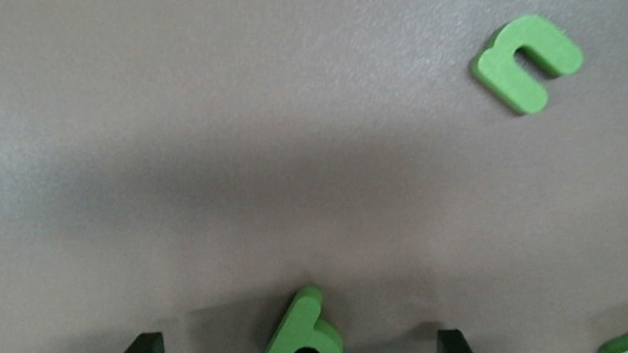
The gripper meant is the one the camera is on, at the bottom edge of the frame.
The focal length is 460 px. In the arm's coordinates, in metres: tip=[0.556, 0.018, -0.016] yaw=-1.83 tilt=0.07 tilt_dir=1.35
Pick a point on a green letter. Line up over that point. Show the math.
Green letter: at (302, 347)
Spot straight below the gripper: (301, 339)
Offset right in the image ≈ 0.001 m
Offset up in the image ≈ 0.001 m
Image right, in the arm's axes = (cos(yaw), sin(yaw)) = (cos(-1.83), sin(-1.83)) = (-0.256, -0.967)
Image up, in the arm's axes = (-sin(yaw), cos(yaw)) = (0.967, -0.256)
Move = offset right * image right + offset up * image up = 0.001 * (-0.256, -0.967) + 0.001 * (0.967, -0.256) = (0.001, -0.001) m
Target = tip + move = (0.556, 0.018) + (0.001, -0.001) = (0.557, 0.017) m
Length of the move = sqrt(0.001^2 + (-0.001)^2) = 0.001 m
Lined up to begin with (within 0.02 m)? 0.001 < 0.02, so yes
